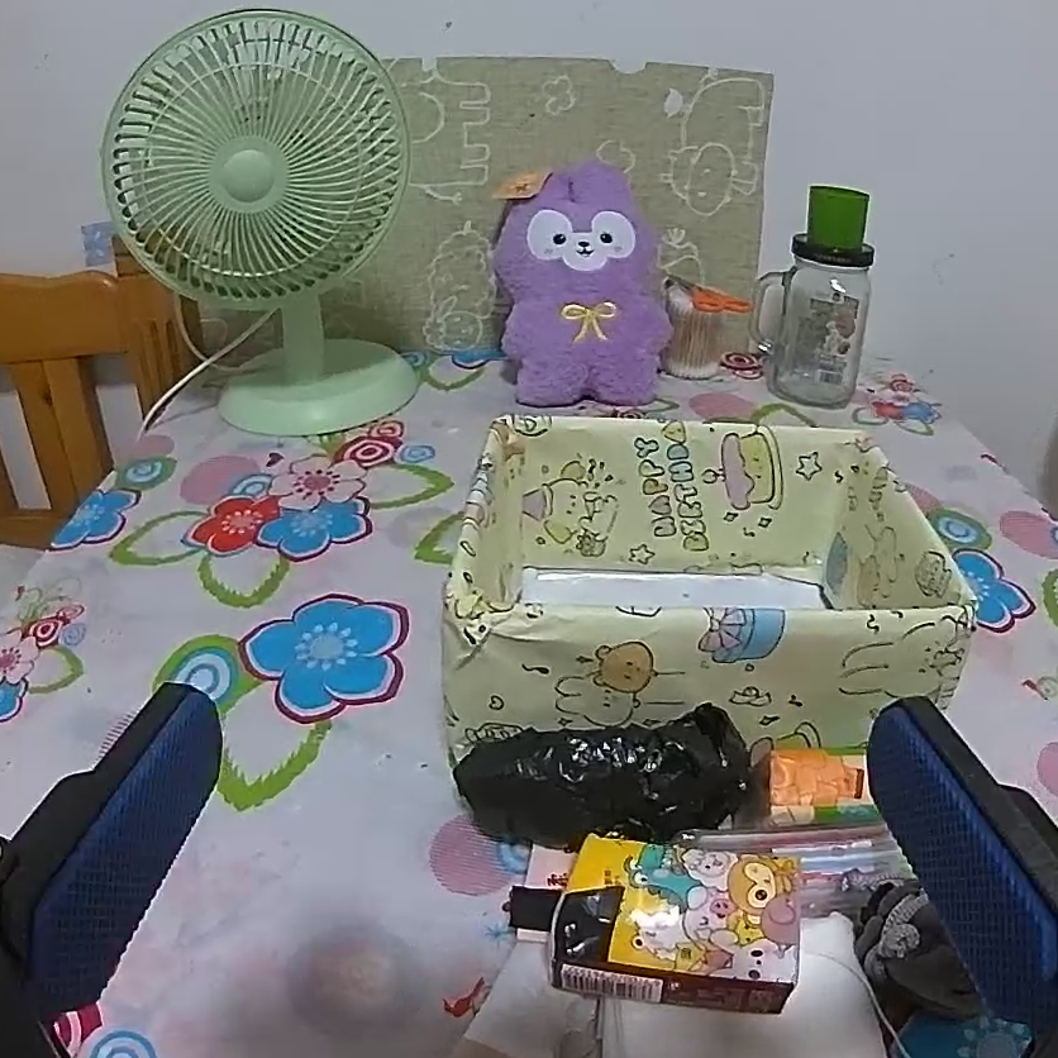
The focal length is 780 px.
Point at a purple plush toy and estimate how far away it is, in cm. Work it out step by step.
Location: (585, 298)
Edge pixels: (503, 296), (665, 277)
Apparent size = √((665 - 503)² + (296 - 277)²) = 163 px
Actual size ≈ 13.9 cm
Depth = focal length × actual size / apparent size = 780 × 13.9 / 163 = 66.5 cm
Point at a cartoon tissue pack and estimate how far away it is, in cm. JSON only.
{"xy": [678, 924], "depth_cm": 20.2}
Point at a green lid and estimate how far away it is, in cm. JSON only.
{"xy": [837, 217], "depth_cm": 57.6}
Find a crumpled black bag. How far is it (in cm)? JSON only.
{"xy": [604, 772], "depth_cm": 24.9}
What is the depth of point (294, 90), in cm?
43.9
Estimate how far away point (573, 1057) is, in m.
0.197
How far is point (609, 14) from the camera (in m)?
0.614
